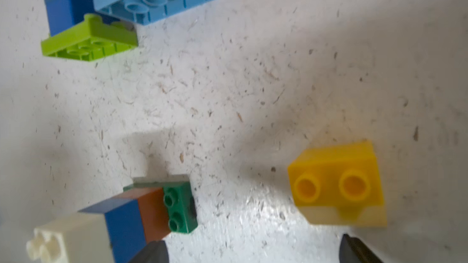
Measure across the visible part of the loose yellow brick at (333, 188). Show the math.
Physical size: about 3.1 cm
Edge pixels: (292, 195), (381, 182)
Size in the image = sqrt((381 - 292)^2 + (195 - 182)^2) = 90 px
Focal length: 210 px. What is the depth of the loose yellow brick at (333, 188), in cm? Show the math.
Depth = focal length * physical size / size in the image = 210 * 3.1 / 90 = 7.2 cm
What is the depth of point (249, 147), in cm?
12.7
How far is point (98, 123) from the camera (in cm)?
19.0
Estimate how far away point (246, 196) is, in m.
0.132
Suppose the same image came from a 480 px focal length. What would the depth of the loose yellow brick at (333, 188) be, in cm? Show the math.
Depth = focal length * physical size / size in the image = 480 * 3.1 / 90 = 16.5 cm
